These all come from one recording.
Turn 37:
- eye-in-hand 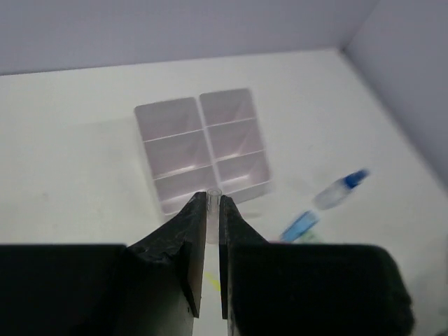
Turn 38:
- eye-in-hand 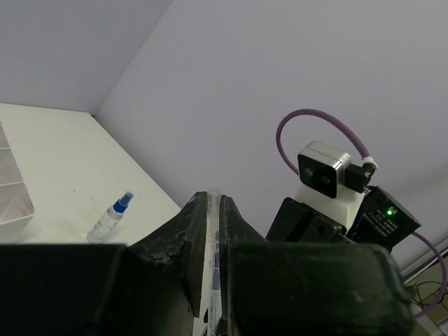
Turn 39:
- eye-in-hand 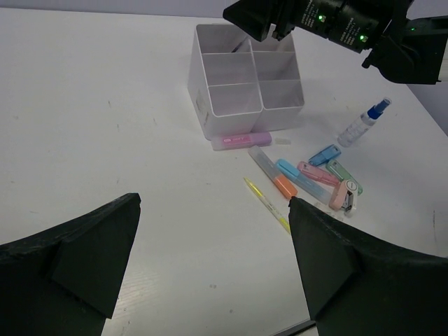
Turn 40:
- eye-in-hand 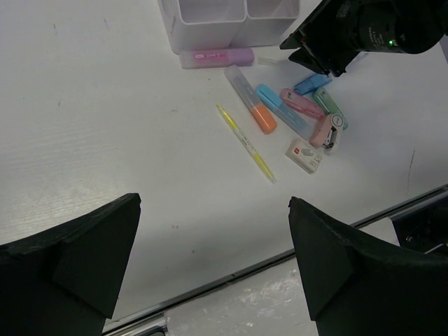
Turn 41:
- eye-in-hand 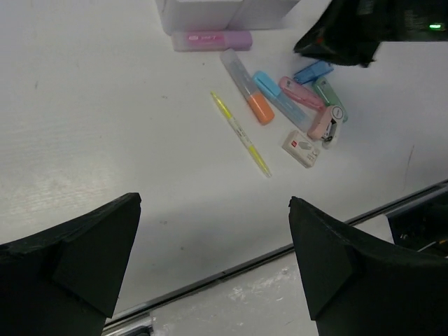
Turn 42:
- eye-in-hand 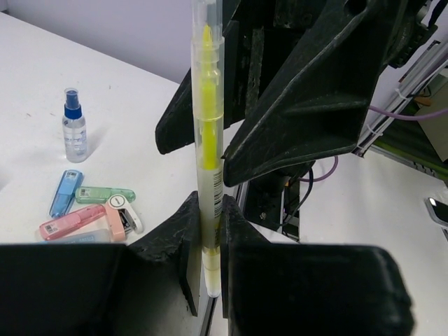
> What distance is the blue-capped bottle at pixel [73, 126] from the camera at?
about 15.8 inches
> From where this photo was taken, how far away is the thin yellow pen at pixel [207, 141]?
about 3.9 inches
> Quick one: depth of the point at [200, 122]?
about 3.8 inches
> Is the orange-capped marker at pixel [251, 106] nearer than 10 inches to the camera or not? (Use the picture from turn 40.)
no
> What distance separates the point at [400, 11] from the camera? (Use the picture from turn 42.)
about 4.4 inches
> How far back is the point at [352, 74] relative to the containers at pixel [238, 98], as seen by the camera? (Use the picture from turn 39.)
about 9.4 inches
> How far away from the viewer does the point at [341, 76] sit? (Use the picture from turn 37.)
about 29.6 inches
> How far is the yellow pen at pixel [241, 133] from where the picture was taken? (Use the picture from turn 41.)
about 15.2 inches
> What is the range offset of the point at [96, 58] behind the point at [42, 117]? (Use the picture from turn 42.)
about 6.9 inches
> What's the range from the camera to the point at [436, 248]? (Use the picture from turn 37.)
about 21.7 inches
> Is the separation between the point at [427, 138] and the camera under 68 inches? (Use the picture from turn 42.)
no
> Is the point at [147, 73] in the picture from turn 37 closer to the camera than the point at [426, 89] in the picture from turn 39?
yes
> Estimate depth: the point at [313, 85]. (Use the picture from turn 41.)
about 17.6 inches
